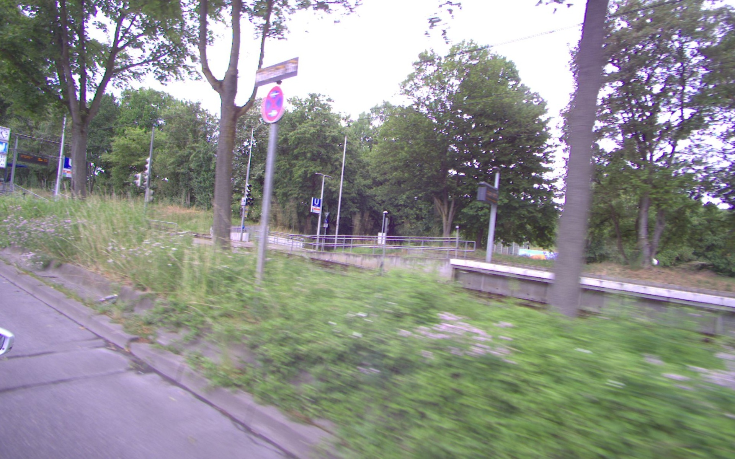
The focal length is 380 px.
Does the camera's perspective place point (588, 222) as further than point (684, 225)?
No

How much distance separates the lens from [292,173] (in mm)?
32837

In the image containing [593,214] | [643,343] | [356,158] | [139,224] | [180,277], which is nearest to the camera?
[643,343]

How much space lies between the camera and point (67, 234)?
709 cm

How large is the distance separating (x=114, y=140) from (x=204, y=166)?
710 inches

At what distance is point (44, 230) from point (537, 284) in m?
14.6

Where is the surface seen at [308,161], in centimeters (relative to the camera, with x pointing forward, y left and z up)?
(3007, 483, 602)

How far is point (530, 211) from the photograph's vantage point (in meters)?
20.8

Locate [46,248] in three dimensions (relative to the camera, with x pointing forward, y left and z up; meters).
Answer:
(7.02, 6.01, -0.16)

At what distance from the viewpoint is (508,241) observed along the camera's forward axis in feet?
85.2

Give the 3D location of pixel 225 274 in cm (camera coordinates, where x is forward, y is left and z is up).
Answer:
(513, 196, -46)

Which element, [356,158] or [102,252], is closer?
[102,252]

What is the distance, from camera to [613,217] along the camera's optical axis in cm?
2018

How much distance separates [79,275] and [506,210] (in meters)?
18.8

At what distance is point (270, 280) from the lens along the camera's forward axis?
4.91 meters

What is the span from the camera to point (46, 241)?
6.69 meters

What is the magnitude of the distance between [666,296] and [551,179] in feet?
43.8

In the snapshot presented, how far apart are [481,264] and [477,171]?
6.39m

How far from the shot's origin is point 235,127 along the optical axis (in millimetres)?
7627

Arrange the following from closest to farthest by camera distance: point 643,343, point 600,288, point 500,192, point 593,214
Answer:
point 643,343 → point 593,214 → point 600,288 → point 500,192

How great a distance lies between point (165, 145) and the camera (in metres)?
39.2

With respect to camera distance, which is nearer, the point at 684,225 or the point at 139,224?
the point at 139,224

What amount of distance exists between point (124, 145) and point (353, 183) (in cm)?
2908
